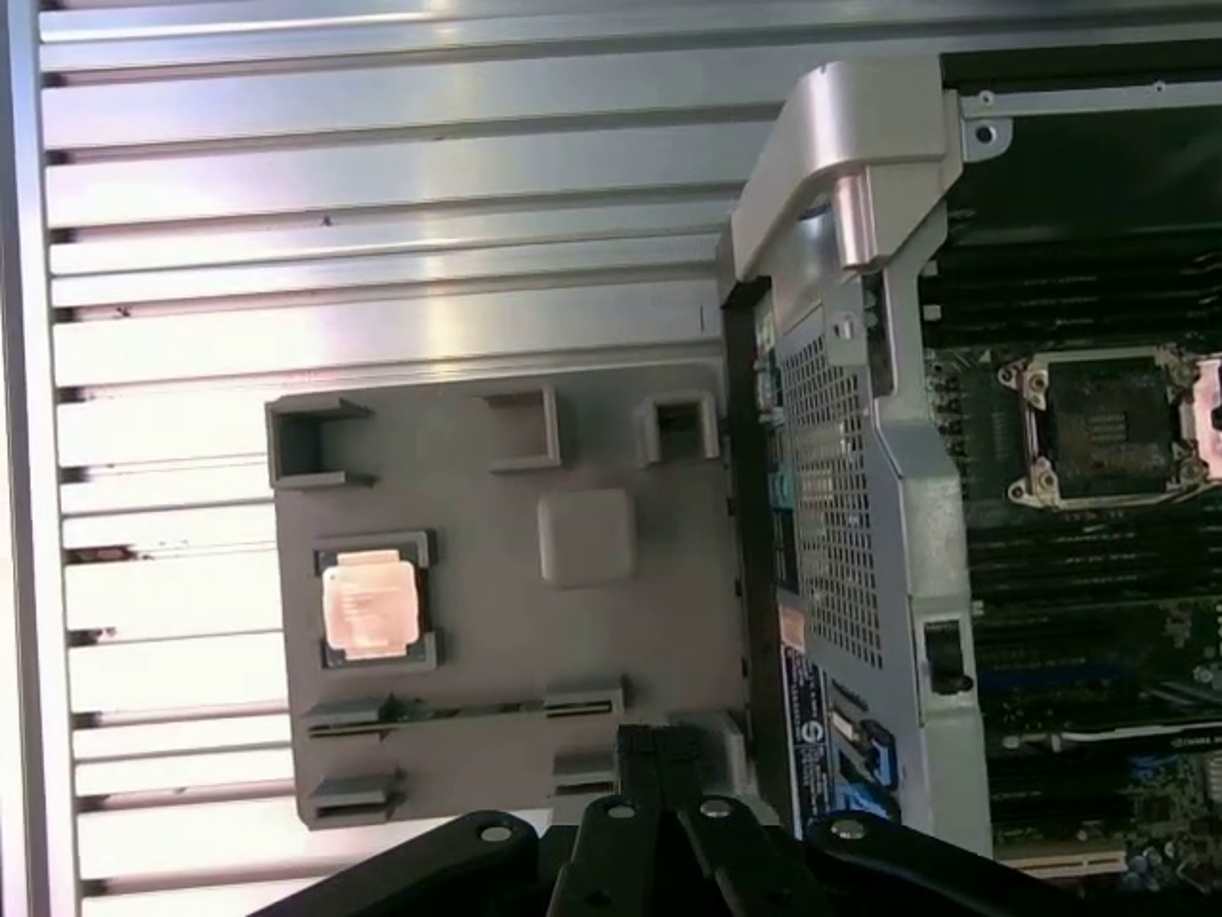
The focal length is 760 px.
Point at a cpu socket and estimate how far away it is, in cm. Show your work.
Position in the image: (1114, 419)
Opposite edges: (1106, 351), (1116, 505)
Span in pixels = √((1116 - 1106)² + (505 - 351)²) = 154 px
Actual span ≈ 7.4 cm
Depth = focal length × actual span / span in pixels = 760 × 7.4 / 154 = 36.5 cm
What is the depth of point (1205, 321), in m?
0.36
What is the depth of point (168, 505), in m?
0.37
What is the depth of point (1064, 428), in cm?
35.7
